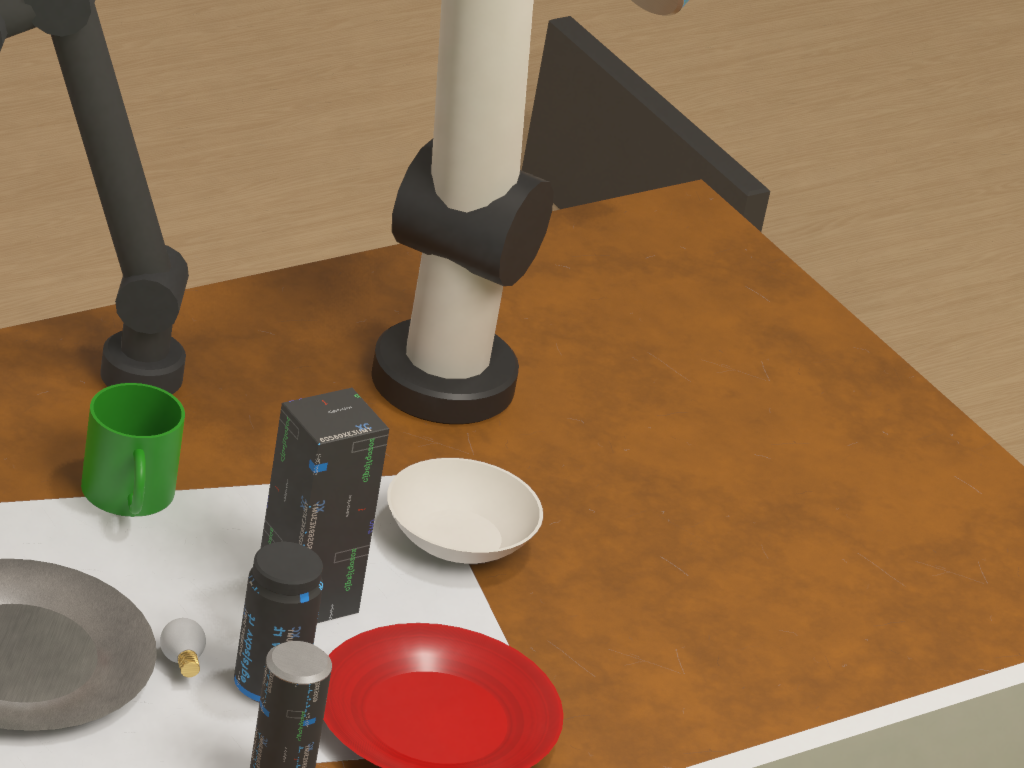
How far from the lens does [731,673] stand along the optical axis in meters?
3.367

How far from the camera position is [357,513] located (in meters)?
3.282

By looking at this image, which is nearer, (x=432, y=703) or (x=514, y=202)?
(x=432, y=703)

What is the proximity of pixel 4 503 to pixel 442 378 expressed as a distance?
0.451 metres

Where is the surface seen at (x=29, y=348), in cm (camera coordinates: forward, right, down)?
(361.2, -45.3, -3.3)

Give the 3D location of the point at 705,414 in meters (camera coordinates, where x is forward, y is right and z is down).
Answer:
(3.696, 0.186, 0.029)

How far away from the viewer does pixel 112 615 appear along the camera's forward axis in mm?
3281

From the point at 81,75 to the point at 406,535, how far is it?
499 millimetres

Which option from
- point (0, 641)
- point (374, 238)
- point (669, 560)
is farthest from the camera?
point (374, 238)

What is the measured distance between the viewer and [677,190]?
158.84 inches

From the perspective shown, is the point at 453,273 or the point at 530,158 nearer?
the point at 453,273

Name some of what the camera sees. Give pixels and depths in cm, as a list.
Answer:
- bulb (183, 644): 323.3 cm
- jar (277, 608): 316.8 cm

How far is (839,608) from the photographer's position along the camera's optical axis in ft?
11.386

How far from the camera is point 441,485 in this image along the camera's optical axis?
137.71 inches

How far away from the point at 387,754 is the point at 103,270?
72.91 inches

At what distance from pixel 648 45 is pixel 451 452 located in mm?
2163

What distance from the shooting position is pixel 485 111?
3423mm

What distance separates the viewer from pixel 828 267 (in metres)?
5.214
